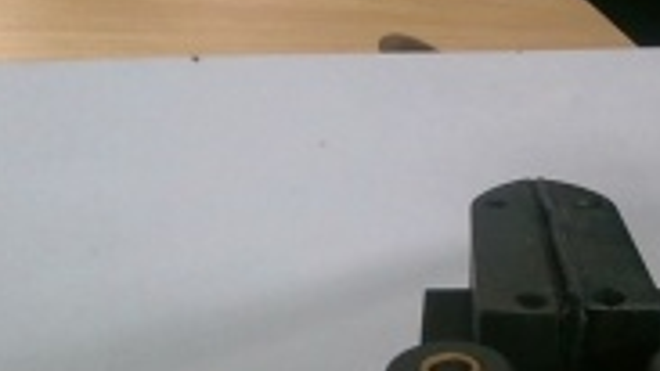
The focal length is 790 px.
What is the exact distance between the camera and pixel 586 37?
545 millimetres

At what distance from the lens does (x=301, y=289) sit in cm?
23.5

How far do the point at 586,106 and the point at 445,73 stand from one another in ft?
0.30

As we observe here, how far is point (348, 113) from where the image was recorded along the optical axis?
0.32 metres

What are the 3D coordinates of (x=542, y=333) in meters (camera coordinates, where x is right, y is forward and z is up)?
(0.022, 0.079, -0.016)

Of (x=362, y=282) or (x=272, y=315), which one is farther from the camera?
(x=362, y=282)

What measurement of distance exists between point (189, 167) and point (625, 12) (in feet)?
3.42

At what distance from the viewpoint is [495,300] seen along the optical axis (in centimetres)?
8.4

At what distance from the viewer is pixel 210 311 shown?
0.712ft

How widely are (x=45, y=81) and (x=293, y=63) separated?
0.326ft

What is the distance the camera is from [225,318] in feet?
0.71

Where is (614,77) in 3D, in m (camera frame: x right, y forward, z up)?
(0.171, 0.454, 0.065)

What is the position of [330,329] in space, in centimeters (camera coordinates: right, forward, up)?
(0.1, 22.6, -4.2)

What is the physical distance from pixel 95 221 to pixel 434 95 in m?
0.18

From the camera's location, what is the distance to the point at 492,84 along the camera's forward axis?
0.38 metres

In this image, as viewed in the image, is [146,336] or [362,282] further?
[362,282]

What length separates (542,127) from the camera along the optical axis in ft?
1.23

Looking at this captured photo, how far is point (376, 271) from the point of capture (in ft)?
0.83

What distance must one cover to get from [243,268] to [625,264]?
15.7 cm

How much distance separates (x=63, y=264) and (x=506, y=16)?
37.9cm
